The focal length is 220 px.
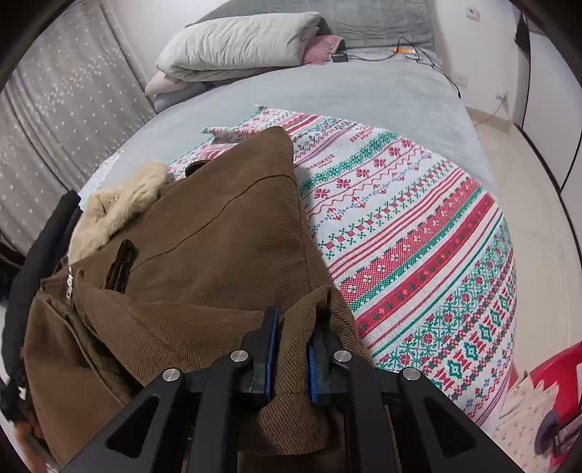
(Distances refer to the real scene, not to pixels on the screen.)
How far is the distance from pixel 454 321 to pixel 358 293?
7.8 cm

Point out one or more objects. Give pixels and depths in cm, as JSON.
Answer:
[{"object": "made bed", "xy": [382, 91], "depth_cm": 38.3}]

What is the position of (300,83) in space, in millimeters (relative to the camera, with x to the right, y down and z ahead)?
(26, -513, 536)

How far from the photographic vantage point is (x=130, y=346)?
10.6 centimetres

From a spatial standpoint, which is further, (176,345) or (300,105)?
(300,105)

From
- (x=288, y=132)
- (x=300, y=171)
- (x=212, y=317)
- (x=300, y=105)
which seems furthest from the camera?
(x=300, y=105)

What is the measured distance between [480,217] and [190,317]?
0.27 m

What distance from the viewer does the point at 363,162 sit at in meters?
0.24

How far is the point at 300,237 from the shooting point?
16.2 cm

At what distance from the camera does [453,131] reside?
246mm

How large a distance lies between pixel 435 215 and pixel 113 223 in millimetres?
390

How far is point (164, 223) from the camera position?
0.726 feet

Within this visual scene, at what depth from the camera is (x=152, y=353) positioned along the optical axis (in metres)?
0.11

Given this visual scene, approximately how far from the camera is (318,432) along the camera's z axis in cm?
7.0

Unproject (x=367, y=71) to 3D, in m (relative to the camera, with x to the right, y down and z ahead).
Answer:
(0.247, -0.594, 0.518)

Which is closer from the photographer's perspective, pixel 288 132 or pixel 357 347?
pixel 357 347

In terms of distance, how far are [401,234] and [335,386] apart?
149 mm

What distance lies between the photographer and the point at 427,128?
26.2 cm
